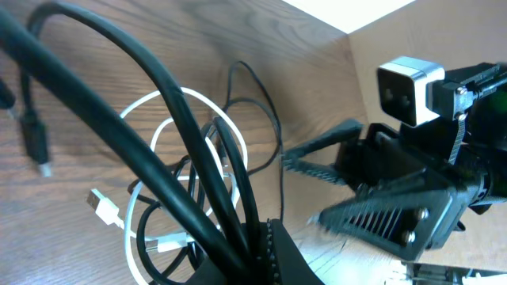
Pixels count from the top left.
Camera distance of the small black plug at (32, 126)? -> Close to 0.233 meters.
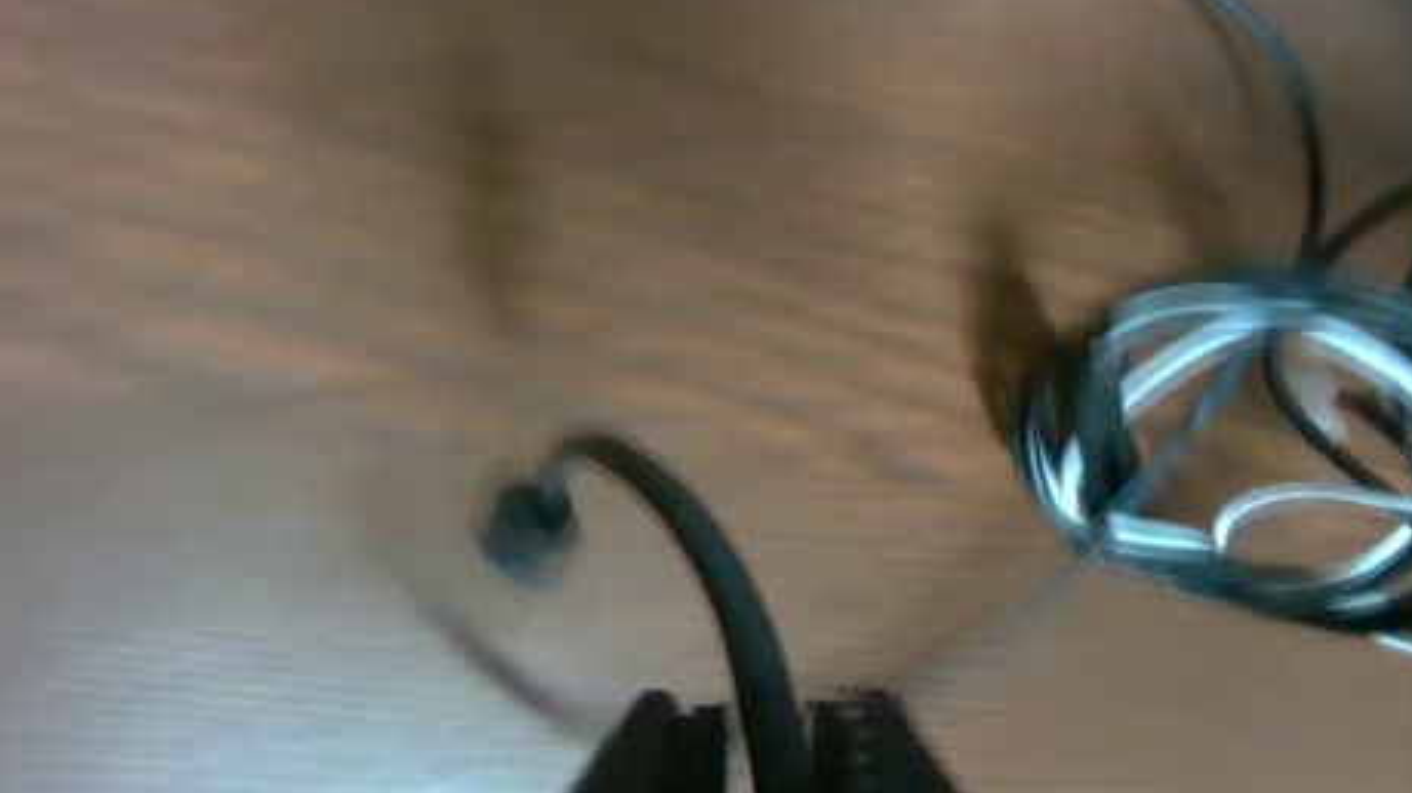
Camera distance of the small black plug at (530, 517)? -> Close to 0.248 meters.
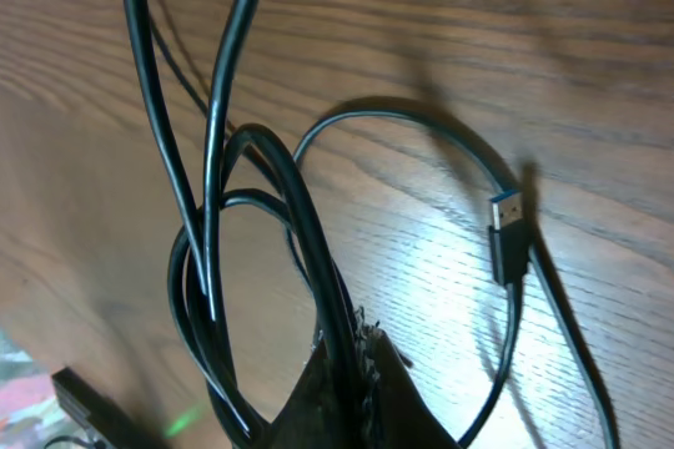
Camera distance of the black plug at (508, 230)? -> Close to 0.163 meters.
